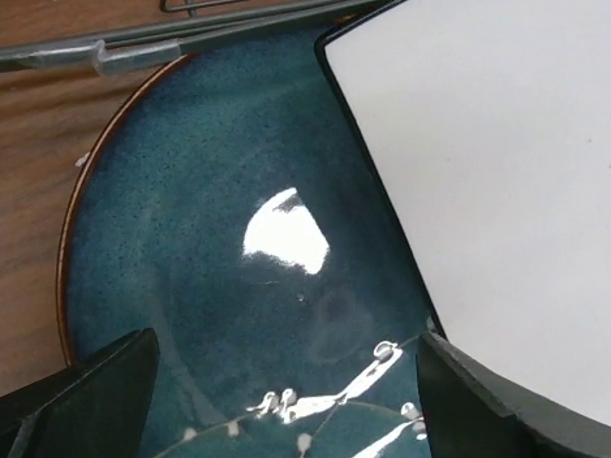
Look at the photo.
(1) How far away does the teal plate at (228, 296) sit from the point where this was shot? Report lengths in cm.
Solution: 21.4 cm
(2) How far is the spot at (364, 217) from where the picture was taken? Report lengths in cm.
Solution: 24.1 cm
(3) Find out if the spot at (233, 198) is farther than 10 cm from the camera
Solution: yes
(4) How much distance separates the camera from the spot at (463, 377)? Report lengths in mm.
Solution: 104 mm
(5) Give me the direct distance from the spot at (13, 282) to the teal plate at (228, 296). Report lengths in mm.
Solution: 95 mm
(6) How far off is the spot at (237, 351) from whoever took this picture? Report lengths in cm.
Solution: 21.7 cm
